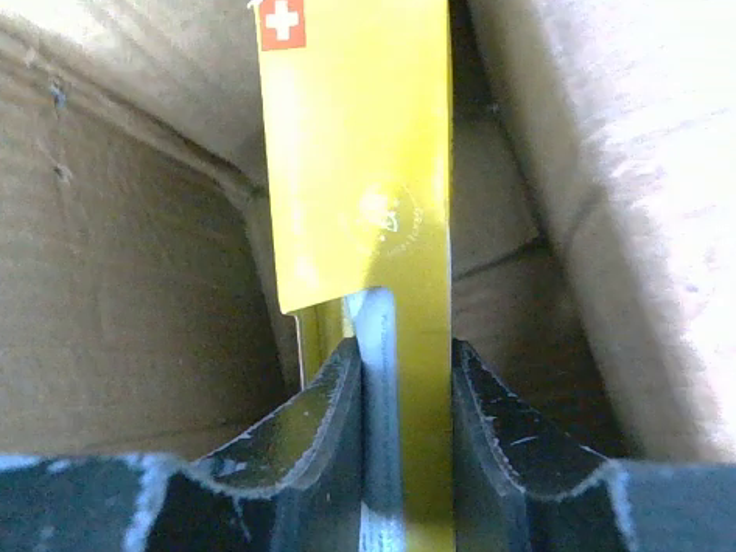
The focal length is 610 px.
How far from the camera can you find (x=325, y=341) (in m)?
0.135

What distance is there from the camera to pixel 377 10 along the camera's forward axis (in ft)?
0.378

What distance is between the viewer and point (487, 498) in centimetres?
7.3

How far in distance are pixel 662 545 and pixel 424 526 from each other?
104mm

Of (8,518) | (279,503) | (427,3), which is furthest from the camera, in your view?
(427,3)

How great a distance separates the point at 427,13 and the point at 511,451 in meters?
0.081

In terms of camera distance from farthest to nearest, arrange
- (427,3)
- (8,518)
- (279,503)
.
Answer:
1. (427,3)
2. (279,503)
3. (8,518)

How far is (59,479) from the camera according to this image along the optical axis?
3.6 centimetres

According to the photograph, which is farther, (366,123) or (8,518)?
(366,123)

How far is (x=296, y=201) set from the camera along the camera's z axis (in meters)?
0.125

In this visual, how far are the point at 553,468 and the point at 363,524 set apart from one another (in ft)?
0.226

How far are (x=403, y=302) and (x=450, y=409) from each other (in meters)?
0.024

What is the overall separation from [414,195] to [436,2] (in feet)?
0.118

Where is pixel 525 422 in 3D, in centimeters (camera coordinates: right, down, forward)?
(2.4, 2.2, 9.1)

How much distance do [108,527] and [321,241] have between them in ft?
0.306

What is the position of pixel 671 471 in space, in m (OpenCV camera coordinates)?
(0.017, 0.011, 0.033)

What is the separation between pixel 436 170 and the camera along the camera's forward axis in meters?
0.118

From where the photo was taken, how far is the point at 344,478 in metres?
0.103

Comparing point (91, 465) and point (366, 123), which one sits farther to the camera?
point (366, 123)

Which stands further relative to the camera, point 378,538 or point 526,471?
point 378,538

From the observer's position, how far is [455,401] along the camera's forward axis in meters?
0.121

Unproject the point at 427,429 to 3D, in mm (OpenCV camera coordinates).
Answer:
(12, 32, 126)

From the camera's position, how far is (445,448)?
126 millimetres
